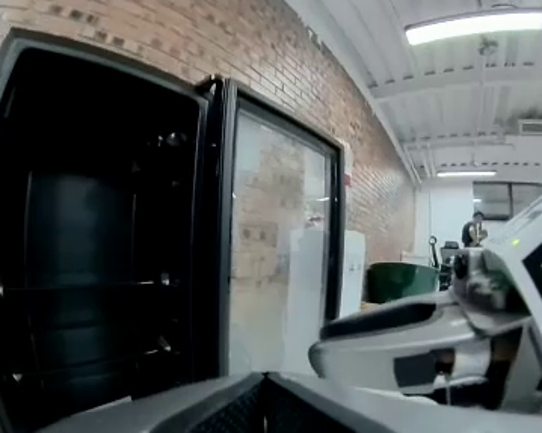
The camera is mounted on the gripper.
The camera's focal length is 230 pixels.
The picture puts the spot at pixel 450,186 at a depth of 397 cm.
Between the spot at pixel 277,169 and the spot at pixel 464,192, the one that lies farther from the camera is the spot at pixel 464,192.
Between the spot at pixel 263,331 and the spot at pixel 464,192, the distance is 510 cm.
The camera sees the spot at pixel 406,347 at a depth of 10 cm.
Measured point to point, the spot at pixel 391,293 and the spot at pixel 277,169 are 199 cm apart.
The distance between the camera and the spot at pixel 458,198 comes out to 384 cm.
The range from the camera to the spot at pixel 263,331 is 43 cm.
